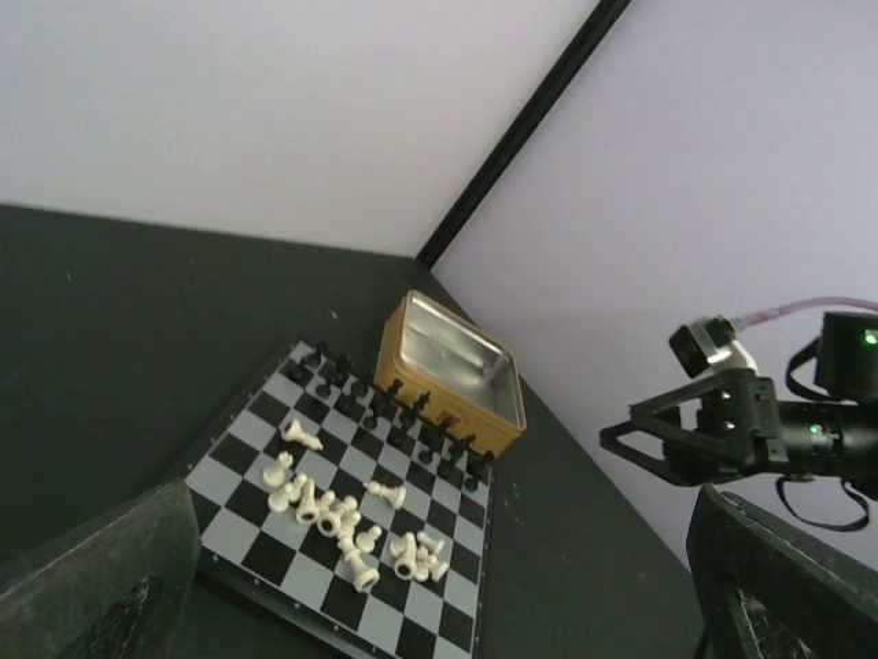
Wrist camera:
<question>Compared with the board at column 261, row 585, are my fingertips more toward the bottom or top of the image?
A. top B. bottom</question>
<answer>A. top</answer>
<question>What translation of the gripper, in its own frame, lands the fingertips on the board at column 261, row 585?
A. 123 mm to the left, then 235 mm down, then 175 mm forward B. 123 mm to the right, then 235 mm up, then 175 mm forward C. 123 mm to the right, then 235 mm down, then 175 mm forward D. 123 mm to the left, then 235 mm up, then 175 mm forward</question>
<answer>A. 123 mm to the left, then 235 mm down, then 175 mm forward</answer>
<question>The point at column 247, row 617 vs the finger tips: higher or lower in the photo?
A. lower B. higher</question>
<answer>A. lower</answer>
